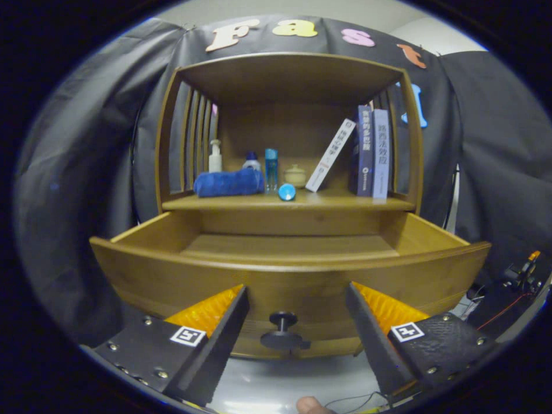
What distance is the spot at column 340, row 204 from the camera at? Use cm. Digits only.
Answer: 33.2
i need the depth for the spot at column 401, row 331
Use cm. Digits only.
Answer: 5.6
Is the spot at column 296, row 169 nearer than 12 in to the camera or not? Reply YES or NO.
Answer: NO
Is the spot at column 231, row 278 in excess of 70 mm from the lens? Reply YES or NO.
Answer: YES
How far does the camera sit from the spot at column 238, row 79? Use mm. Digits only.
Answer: 413
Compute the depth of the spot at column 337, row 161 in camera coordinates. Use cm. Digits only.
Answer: 63.9
